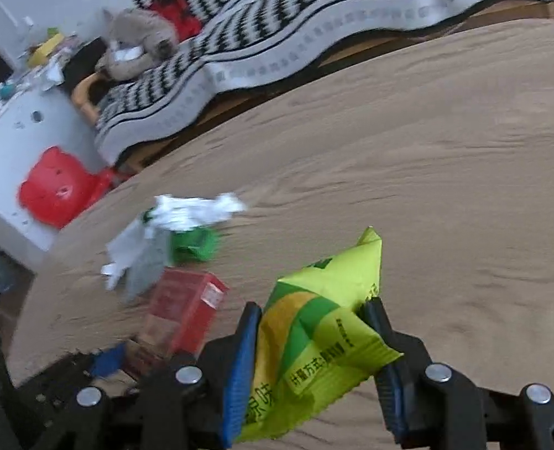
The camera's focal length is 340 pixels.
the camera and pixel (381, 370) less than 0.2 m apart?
Yes
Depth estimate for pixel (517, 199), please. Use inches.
7.8 in
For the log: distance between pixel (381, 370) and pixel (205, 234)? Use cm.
27.2 cm
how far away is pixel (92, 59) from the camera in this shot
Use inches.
56.4 in
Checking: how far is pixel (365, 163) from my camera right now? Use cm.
30.2 cm
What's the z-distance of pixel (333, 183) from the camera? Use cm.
31.1 cm
